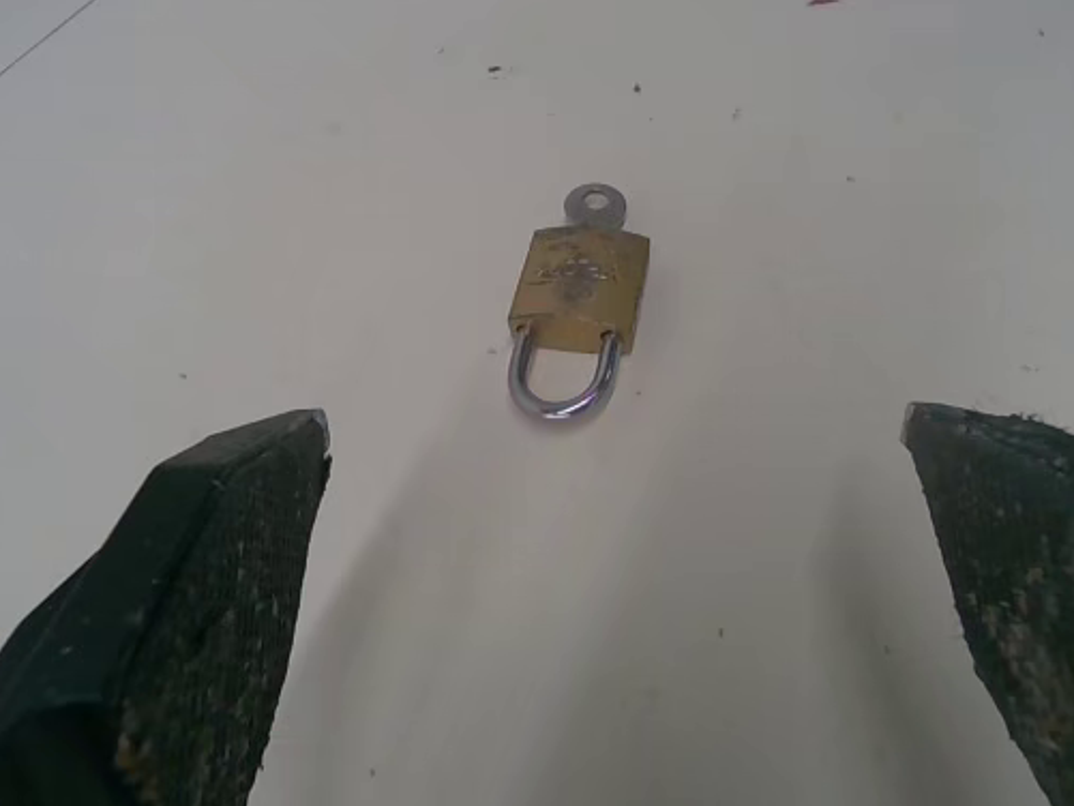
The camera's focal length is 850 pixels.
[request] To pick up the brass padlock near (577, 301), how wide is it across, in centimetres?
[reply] 2.2cm
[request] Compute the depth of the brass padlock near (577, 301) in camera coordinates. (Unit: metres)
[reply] 0.151m
